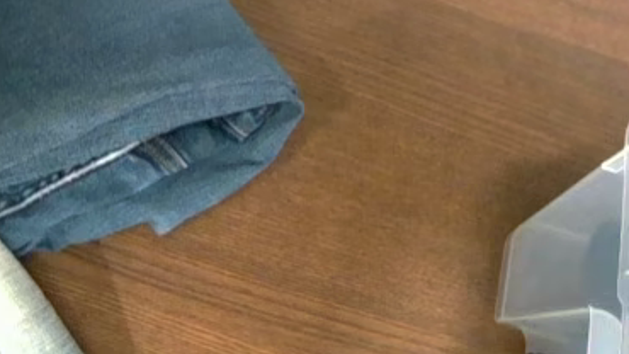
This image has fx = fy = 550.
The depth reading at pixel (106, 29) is 30.5 cm.
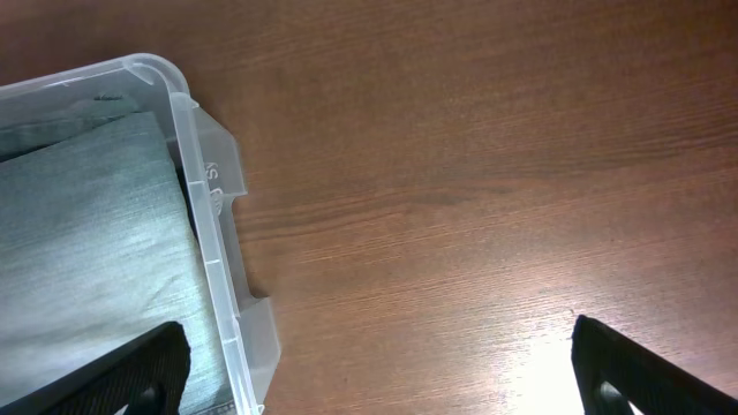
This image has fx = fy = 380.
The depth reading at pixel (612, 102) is 36.3 cm.
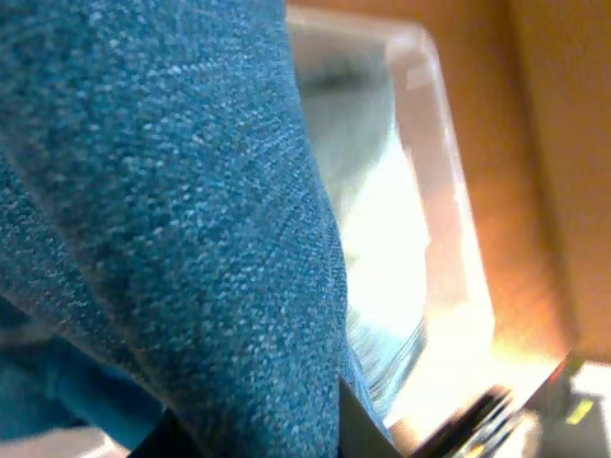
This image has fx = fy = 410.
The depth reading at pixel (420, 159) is 39.0 cm.
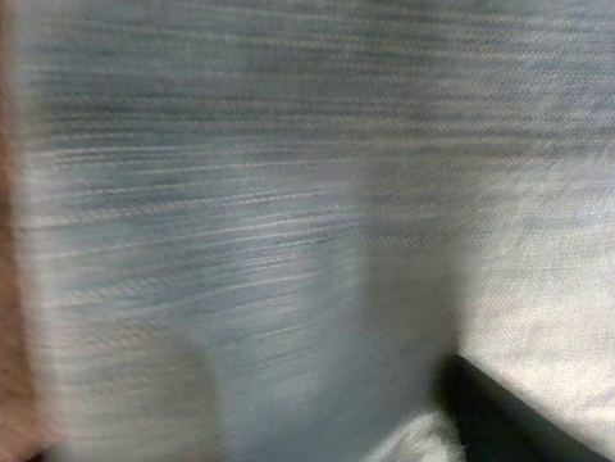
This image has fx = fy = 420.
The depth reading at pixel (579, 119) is 8.3 cm.
